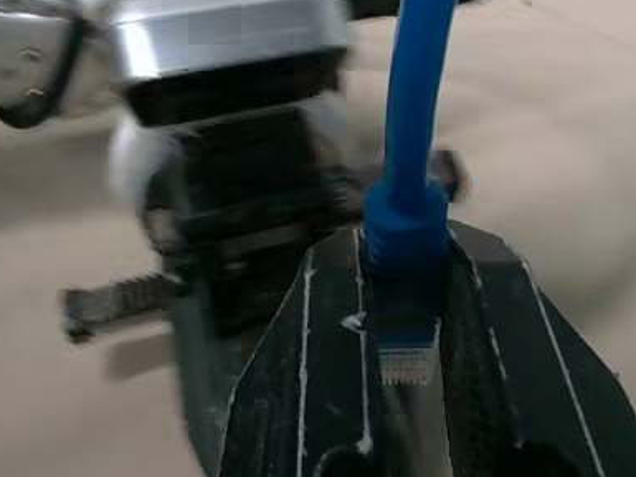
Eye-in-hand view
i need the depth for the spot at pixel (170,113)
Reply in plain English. That's 13.1 centimetres.
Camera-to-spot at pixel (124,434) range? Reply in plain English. That's 16.1 centimetres.
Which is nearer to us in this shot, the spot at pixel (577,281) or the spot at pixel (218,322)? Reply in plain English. Should be the spot at pixel (218,322).
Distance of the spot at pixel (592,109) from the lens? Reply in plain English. Roughly 25.4 centimetres.
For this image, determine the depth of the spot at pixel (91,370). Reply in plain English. It's about 17.7 centimetres away.
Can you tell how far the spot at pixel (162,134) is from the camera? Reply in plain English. It's roughly 15.6 centimetres from the lens.
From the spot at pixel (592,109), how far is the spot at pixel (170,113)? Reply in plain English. roughly 18.8 centimetres
